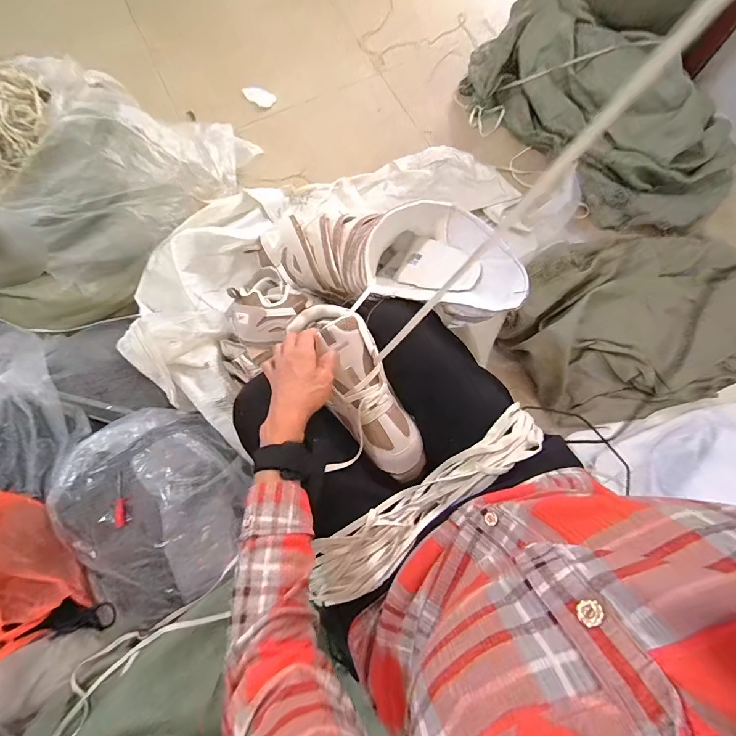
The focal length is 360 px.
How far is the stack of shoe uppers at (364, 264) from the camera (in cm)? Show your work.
Endpoints: (259, 238), (527, 275)
Actual size ≈ 42.2 cm
Size in pixels = √((527 - 259)² + (275 - 238)²) = 271 px
Depth = focal length · actual size / size in pixels = 360 · 42.2 / 271 = 56.1 cm
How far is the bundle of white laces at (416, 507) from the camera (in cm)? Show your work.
Endpoints: (310, 589), (541, 429)
Actual size ≈ 33.7 cm
Size in pixels = √((541 - 310)² + (589 - 429)²) = 281 px
Depth = focal length · actual size / size in pixels = 360 · 33.7 / 281 = 43.2 cm
